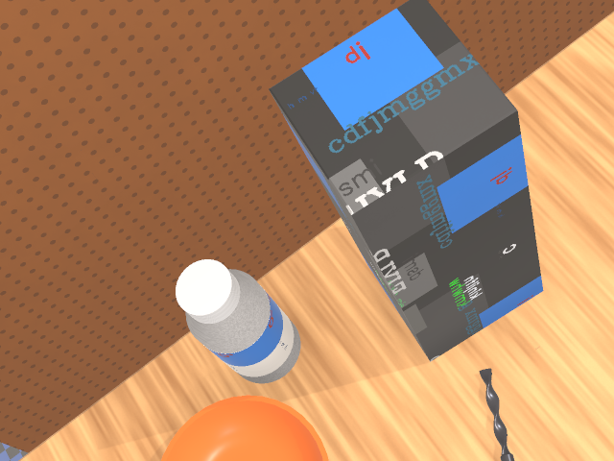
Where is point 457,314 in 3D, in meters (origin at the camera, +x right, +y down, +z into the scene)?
(0.079, 0.044, 0.511)

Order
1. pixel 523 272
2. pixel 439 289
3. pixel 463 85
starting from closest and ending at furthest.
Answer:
pixel 463 85
pixel 439 289
pixel 523 272

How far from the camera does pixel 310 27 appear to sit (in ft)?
3.000

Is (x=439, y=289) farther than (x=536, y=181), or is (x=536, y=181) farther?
(x=536, y=181)

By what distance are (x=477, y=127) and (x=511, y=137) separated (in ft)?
0.071

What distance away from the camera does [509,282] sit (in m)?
0.512

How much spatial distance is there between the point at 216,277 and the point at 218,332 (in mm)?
31

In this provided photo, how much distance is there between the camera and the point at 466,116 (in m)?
0.376

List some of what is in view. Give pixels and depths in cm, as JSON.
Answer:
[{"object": "bottle", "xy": [238, 321], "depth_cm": 49.9}, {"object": "box", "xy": [421, 171], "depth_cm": 37.3}]

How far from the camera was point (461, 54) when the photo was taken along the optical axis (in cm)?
38.8

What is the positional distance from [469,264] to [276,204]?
2.132 feet

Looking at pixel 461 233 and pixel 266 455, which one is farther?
pixel 266 455

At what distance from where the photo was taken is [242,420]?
1.816ft

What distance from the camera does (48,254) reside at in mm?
938

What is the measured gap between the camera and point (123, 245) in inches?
39.21

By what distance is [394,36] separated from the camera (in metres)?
0.399

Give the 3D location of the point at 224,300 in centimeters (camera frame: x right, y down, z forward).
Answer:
(-4.1, 3.4, 48.3)

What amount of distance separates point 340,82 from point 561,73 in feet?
0.824
